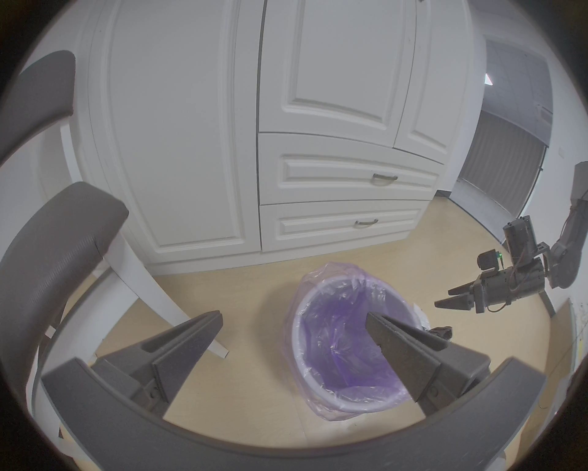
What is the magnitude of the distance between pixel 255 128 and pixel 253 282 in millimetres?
464

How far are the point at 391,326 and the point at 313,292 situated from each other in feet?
0.674

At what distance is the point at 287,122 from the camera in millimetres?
300

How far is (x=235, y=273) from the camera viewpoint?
55.4 cm

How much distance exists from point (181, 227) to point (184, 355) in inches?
17.40

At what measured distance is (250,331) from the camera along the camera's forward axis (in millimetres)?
408

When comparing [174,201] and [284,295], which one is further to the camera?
[284,295]

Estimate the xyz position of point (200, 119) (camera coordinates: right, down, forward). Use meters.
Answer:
(-0.188, -0.235, 0.246)

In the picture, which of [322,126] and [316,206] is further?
[316,206]

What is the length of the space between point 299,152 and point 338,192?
17.6 cm

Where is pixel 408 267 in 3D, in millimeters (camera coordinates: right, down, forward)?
(537, 146, 635)

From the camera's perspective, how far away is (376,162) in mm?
420

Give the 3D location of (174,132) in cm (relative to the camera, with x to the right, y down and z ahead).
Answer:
(-24.7, -21.3, 24.4)

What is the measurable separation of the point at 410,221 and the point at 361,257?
0.328m

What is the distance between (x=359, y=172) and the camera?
16.87 inches

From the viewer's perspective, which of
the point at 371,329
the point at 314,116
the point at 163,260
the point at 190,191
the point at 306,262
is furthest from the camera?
the point at 306,262

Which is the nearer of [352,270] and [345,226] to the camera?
[352,270]

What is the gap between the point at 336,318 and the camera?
35.1 centimetres

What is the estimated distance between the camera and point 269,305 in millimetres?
477

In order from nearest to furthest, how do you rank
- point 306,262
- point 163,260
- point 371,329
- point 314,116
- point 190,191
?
point 371,329 < point 314,116 < point 190,191 < point 163,260 < point 306,262

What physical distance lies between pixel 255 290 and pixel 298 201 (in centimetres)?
32.3

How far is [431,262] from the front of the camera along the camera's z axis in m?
0.667

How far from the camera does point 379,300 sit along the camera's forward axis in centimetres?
28.6
